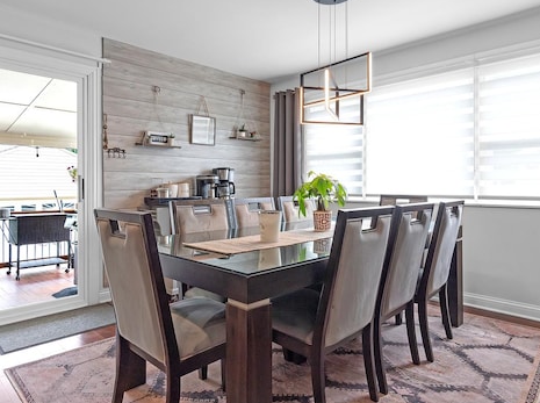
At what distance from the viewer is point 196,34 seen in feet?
11.1

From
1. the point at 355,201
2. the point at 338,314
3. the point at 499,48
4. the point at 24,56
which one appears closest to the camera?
the point at 338,314

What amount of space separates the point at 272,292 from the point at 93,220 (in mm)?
2497

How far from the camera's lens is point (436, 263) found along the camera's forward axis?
97.3 inches

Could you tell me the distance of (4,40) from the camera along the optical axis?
270 centimetres

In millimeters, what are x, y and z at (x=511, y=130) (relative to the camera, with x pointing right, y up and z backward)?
(2051, 616, -3401)

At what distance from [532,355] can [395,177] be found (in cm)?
201

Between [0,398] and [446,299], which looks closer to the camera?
[0,398]

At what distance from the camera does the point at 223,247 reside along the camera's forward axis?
1.87 meters

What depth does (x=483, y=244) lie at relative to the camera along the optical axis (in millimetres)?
3538

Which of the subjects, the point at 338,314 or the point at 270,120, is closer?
the point at 338,314

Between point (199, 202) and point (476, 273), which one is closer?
point (199, 202)

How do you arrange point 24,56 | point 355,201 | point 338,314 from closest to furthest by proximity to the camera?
1. point 338,314
2. point 24,56
3. point 355,201

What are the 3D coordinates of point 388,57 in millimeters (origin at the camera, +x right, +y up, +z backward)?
(1244, 1540, -4053)

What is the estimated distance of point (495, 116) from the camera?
3479mm

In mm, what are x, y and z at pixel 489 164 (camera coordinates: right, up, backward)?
(1938, 340, -3530)

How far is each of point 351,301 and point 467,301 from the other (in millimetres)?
2463

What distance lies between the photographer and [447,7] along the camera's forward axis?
3073 mm

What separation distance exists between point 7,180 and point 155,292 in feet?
15.6

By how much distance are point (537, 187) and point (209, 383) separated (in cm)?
304

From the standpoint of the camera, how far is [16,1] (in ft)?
8.54

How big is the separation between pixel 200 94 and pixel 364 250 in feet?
10.4

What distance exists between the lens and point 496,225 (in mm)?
3462
